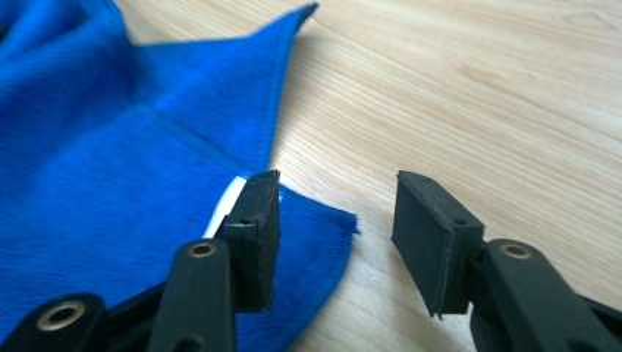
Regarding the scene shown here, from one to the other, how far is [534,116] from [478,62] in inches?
1.47

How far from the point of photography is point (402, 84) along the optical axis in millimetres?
152

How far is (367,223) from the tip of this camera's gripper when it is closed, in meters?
0.020

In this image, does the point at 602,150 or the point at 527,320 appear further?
the point at 602,150

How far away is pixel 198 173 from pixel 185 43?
0.089 m

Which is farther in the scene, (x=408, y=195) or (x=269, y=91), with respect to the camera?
(x=269, y=91)

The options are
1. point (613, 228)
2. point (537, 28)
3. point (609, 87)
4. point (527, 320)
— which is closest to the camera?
point (527, 320)

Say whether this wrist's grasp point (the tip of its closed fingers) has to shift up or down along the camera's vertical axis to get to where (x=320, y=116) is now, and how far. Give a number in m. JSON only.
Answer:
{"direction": "up", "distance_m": 0.034}

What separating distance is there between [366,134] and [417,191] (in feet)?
0.199

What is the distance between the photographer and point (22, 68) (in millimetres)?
148

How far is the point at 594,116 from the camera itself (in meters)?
0.131

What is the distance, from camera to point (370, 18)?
177mm

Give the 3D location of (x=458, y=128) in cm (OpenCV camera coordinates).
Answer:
(6.3, -2.0, 13.6)

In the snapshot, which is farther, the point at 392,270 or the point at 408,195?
the point at 392,270

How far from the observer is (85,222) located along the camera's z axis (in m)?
0.131

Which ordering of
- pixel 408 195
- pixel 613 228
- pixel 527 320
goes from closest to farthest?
pixel 527 320
pixel 408 195
pixel 613 228

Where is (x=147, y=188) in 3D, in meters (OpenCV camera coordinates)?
(-0.072, 0.006, 0.140)

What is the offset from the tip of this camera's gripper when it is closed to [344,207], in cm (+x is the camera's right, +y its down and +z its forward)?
(0.4, 0.6, 1.4)

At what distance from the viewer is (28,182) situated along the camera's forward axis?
0.479 feet

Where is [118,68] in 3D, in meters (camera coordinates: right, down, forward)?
(-0.101, -0.057, 0.167)

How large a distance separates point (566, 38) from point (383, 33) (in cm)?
8.7

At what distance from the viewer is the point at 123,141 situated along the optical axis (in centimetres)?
15.3

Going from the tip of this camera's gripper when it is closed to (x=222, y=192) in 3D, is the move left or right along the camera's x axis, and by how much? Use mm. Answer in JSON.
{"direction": "left", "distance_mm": 46}

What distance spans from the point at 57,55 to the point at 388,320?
0.189 meters

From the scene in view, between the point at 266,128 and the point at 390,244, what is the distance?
75mm

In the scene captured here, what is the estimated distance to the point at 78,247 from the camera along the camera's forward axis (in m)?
0.115

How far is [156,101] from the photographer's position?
0.536ft
